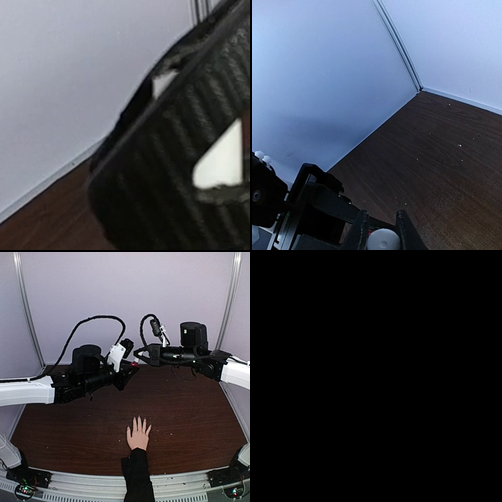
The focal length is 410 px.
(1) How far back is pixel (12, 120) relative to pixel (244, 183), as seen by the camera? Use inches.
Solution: 20.6
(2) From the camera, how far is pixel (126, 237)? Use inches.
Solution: 2.4
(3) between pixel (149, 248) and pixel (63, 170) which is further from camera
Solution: pixel (63, 170)
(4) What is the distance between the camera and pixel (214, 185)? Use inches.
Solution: 2.4
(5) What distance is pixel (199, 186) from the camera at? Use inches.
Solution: 2.3
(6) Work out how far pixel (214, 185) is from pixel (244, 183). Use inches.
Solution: 0.2
